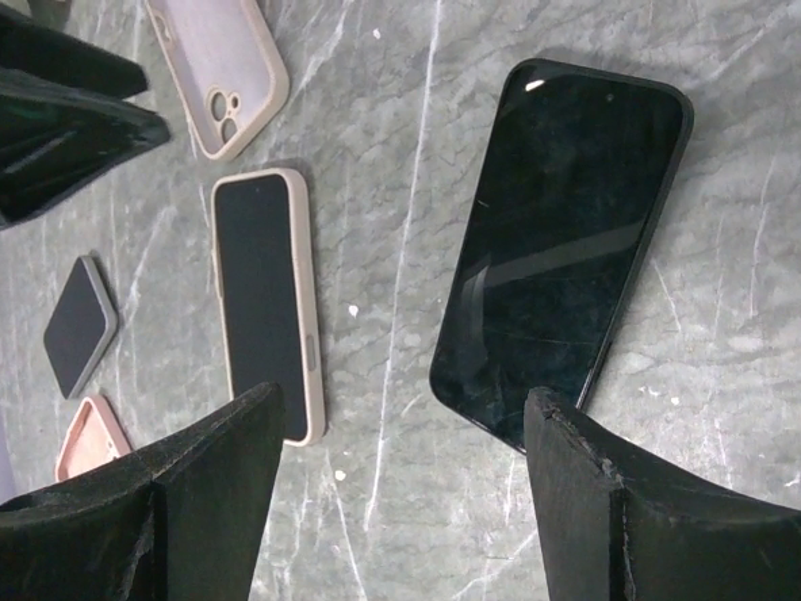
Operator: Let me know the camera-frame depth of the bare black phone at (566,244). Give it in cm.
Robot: 21.6 centimeters.
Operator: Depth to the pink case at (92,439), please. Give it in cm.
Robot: 52.4 centimeters.
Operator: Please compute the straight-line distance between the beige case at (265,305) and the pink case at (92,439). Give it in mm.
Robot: 312 millimeters.
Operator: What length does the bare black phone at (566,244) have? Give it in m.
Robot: 0.146 meters.
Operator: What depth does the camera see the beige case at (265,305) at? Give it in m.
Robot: 0.325 meters.
